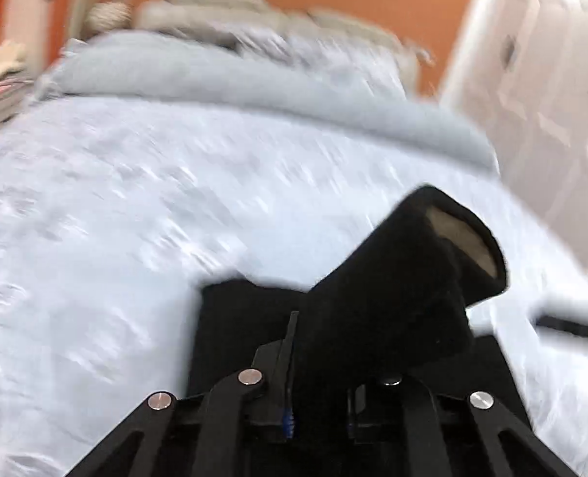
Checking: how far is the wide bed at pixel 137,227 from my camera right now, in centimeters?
35.6
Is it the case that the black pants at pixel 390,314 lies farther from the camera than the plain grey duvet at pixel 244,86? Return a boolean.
false
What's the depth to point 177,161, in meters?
0.515
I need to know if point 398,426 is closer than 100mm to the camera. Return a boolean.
true
